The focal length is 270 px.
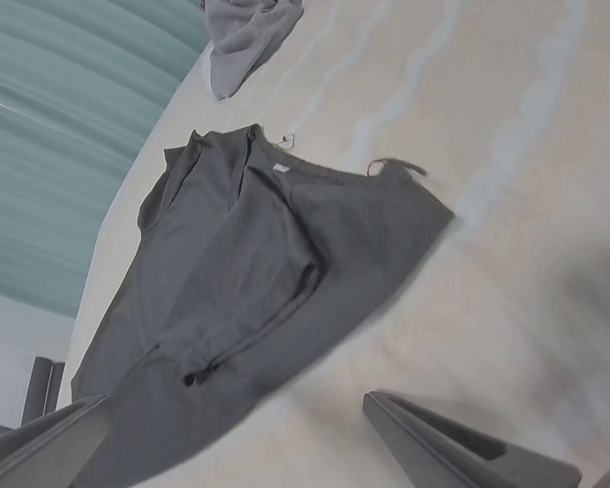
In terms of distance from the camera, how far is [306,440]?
10.0 cm

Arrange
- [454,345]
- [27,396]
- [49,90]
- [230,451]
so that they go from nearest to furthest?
[454,345] < [230,451] < [49,90] < [27,396]

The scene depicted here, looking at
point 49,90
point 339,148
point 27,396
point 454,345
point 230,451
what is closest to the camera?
point 454,345

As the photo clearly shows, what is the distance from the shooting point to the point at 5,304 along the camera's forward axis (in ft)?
4.536

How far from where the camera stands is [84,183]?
137.0cm

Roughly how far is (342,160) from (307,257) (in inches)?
2.67

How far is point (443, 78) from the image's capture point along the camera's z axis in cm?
13.7

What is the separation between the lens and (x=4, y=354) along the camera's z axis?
1182mm

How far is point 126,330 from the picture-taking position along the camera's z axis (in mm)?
293

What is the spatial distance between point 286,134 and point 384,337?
0.582 feet

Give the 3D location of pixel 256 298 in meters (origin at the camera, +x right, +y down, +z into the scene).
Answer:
(-0.026, 0.030, 0.149)

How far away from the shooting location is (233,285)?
0.570 feet

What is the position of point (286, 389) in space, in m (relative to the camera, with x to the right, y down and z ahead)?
(-0.006, 0.068, 0.119)

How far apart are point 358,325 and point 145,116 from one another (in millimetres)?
1711

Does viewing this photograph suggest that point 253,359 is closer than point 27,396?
Yes

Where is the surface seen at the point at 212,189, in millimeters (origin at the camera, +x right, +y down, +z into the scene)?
(-93, -58, 270)

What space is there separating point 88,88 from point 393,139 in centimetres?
172.3

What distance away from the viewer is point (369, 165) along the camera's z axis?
0.152 metres

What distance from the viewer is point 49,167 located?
120.0cm

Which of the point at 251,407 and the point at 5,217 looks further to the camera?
the point at 5,217

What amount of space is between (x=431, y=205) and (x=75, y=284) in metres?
2.604

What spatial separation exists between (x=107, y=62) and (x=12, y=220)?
52.10 inches

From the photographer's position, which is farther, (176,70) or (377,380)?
(176,70)
